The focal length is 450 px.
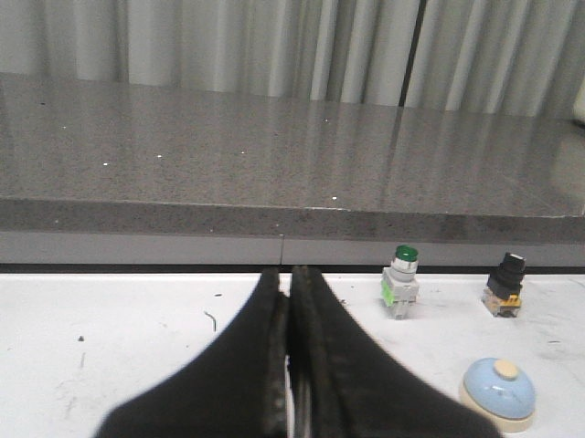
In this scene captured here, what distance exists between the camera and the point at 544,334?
1.688ft

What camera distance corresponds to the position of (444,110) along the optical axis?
3.876ft

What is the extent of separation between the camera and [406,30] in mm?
1085

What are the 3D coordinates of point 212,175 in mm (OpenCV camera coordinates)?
(-108, -31, 597)

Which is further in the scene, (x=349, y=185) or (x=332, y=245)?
(x=349, y=185)

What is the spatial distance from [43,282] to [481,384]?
18.04 inches

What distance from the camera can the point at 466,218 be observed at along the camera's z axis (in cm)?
57.0

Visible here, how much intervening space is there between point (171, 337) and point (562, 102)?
4.071ft

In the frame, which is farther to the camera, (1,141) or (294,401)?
(1,141)

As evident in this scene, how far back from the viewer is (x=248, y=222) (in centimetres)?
53.0

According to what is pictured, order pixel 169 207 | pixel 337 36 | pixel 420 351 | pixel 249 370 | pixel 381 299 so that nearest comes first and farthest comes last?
1. pixel 249 370
2. pixel 420 351
3. pixel 169 207
4. pixel 381 299
5. pixel 337 36

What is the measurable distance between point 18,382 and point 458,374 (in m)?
0.396

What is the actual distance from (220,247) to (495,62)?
0.959 metres

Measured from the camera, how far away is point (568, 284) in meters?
0.623

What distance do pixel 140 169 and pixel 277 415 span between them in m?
0.567

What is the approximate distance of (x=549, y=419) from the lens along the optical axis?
40.3 centimetres

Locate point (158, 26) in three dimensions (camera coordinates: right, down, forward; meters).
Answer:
(-0.302, -0.388, 1.014)

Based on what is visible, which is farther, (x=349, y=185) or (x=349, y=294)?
(x=349, y=185)

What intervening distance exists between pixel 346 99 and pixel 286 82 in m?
0.162

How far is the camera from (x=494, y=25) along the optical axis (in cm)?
112.4

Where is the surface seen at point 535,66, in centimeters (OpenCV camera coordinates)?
(63.7, -35.0, 119.1)

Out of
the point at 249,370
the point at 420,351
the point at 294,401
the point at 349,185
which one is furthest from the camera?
the point at 349,185

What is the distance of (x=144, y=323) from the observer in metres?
0.460
